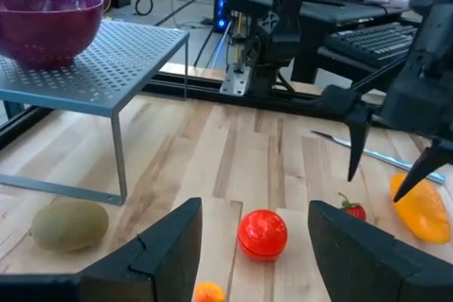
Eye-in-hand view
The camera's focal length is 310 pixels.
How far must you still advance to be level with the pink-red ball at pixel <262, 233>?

around 17.7 centimeters

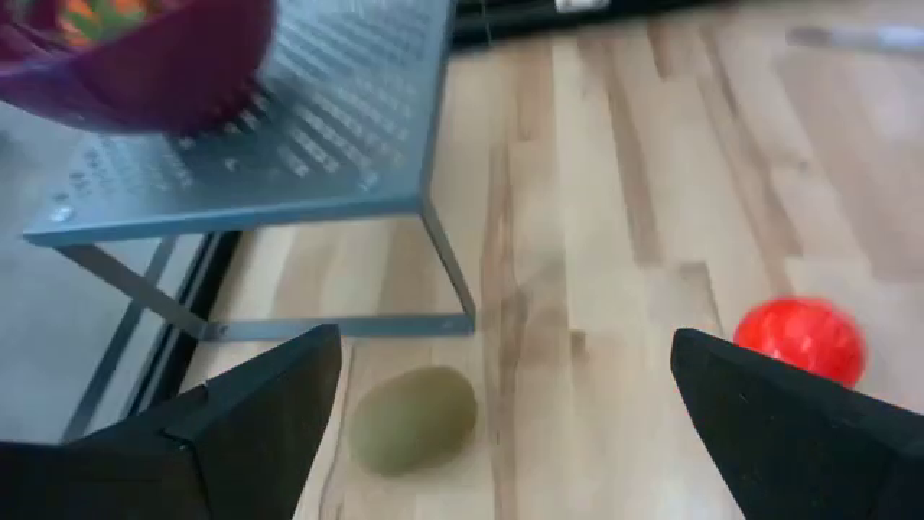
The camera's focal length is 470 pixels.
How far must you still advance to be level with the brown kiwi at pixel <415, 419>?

around 9.8 centimeters

